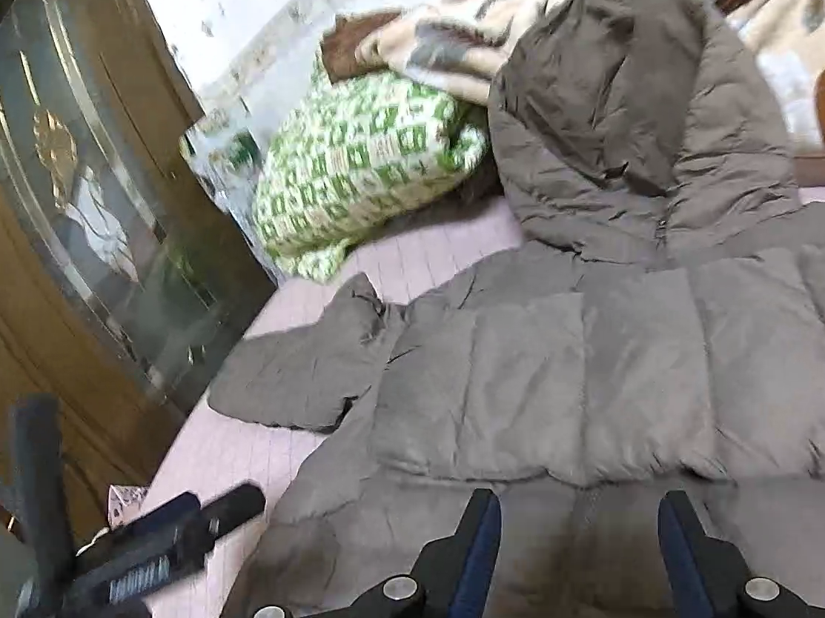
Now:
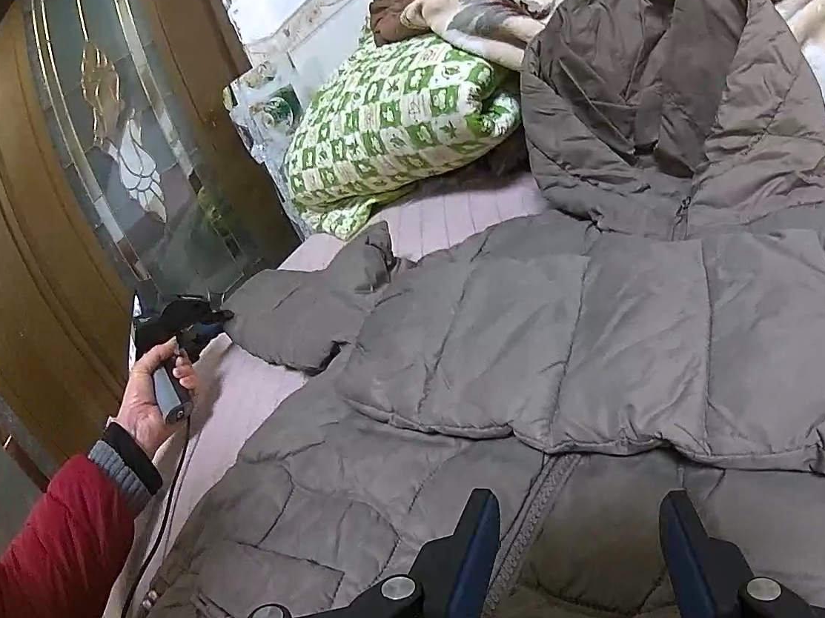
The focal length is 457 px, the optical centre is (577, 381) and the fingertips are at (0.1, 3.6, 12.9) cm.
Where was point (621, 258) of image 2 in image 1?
[617, 297]
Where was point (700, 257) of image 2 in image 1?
[688, 288]
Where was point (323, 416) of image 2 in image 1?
[354, 474]
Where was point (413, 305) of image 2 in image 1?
[427, 362]
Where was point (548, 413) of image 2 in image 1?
[577, 453]
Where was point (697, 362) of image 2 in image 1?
[702, 392]
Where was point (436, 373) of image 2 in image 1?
[465, 426]
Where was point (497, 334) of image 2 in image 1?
[516, 383]
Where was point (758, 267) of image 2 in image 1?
[743, 296]
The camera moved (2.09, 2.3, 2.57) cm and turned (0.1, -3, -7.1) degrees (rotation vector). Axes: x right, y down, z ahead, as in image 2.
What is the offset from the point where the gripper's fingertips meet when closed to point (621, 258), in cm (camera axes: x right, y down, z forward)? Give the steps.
Match in image 1: (617, 297)
Lens distortion: small
Corrected for the turn = (617, 297) rotated by (-0.1, 3, 7.1) degrees = (651, 304)
Disparity in y = 304 - 258 = 46 px
Pixels from centre = 304 - 381 = -77 px
Depth = (focal length × move down - pixels from centre × move ahead) / disparity = (457 × 2.3 - (-77) × 2.57) / 46 = (1051.1 - (-197.89)) / 46 = 1248.99 / 46 = 27.2 cm
Right of the camera ≈ 2.7 cm
Down from the camera ≈ -7.5 cm
Offset = (right, down, depth) - fingertips = (2.7, -7.5, 27.2) - (0.1, 3.6, 12.9) = (2.6, -11.1, 14.3) cm
Between the fingers? no
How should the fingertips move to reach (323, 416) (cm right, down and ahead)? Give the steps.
Match in image 1: (354, 474)
Lens distortion: too large to triangulate
Depth ≈ 26.7 cm
Right of the camera ≈ -16.7 cm
Down from the camera ≈ 2.3 cm
Offset = (right, down, depth) - fingertips = (-16.7, 2.3, 26.7) - (0.1, 3.6, 12.9) = (-16.8, -1.3, 13.8) cm
Between the fingers? no
